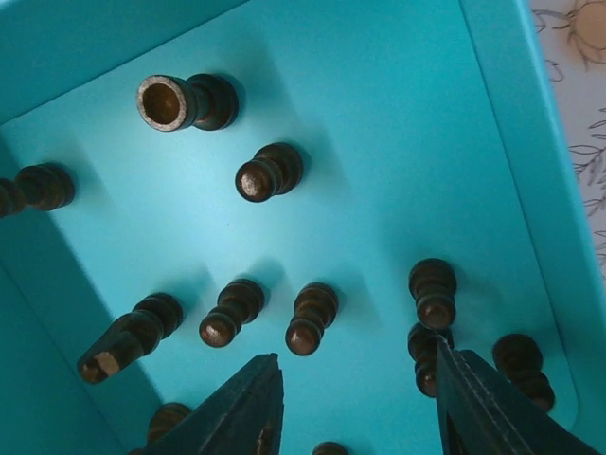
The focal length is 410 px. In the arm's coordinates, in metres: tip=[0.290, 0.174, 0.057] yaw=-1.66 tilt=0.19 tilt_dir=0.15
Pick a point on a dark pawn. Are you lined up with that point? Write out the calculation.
Dark pawn: pixel (240, 299)
Spot straight below the gripper: (375, 292)
Offset right in the image ≈ -0.045 m
Offset up in the image ≈ 0.001 m
Image right, in the arm's axes = (cos(yaw), sin(yaw)) = (cos(-1.66), sin(-1.66)) = (-0.089, -0.996)
Image up, in the arm's axes = (-sin(yaw), cos(yaw)) = (0.996, -0.089)
Move = offset right * image right + offset up * image up = -0.045 * (-0.089, -0.996) + 0.001 * (0.996, -0.089) = (0.005, 0.045) m
New position = tip + move = (0.290, 0.174) + (0.005, 0.045) = (0.295, 0.219) m
Length of the move = sqrt(0.005^2 + 0.045^2) = 0.045 m
Lined up (within 0.02 m)? 0.045 >= 0.02, so no
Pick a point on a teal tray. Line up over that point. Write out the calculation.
Teal tray: pixel (400, 85)
Spot straight below the gripper: (375, 292)
Offset right in the image ≈ 0.009 m
Offset up in the image ≈ 0.068 m
Image right, in the arm's axes = (cos(yaw), sin(yaw)) = (cos(-1.66), sin(-1.66)) = (-0.089, -0.996)
Image up, in the arm's axes = (-sin(yaw), cos(yaw)) = (0.996, -0.089)
Move = offset right * image right + offset up * image up = 0.009 * (-0.089, -0.996) + 0.068 * (0.996, -0.089) = (0.067, -0.015) m
New position = tip + move = (0.290, 0.174) + (0.067, -0.015) = (0.357, 0.159) m
Length of the move = sqrt(0.067^2 + (-0.015)^2) = 0.069 m
Lined up before moving (within 0.02 m)? 0.069 >= 0.02, so no
